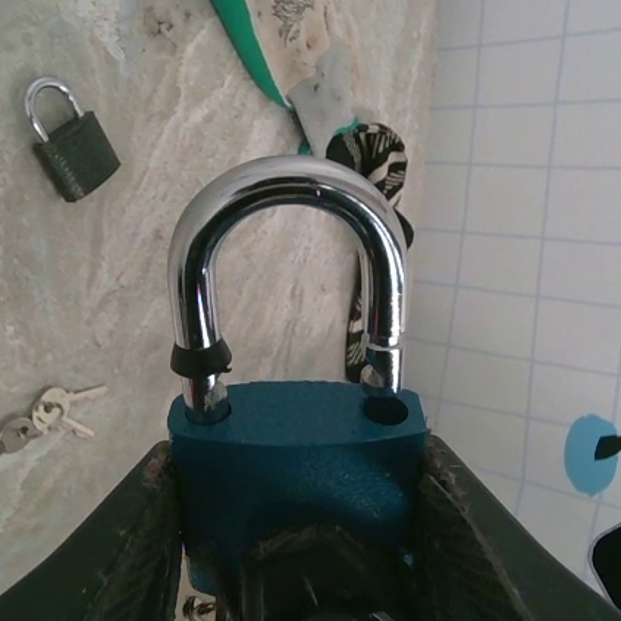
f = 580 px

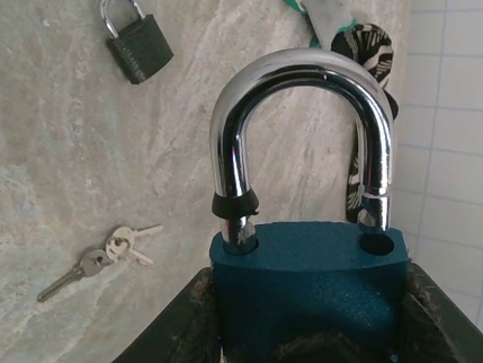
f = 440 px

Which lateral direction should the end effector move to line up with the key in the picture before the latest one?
left
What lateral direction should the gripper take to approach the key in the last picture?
left
